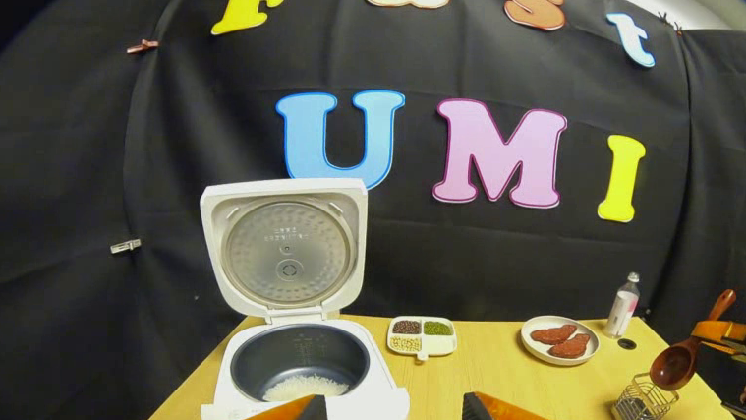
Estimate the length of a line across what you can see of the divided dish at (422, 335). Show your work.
Physical size ≈ 16.3 cm
Edge pixels: (386, 337), (457, 340)
Apparent size = sqrt((457 - 386)^2 + (340 - 337)^2) = 71 px
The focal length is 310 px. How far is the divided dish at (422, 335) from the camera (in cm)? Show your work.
Distance from the camera = focal length * physical size / apparent size = 310 * 16.3 / 71 = 71.2 cm
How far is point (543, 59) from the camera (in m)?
0.626
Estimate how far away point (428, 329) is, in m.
0.733
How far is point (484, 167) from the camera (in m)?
0.737
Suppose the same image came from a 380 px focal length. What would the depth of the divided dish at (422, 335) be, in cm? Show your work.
Distance from the camera = focal length * physical size / apparent size = 380 * 16.3 / 71 = 87.2 cm
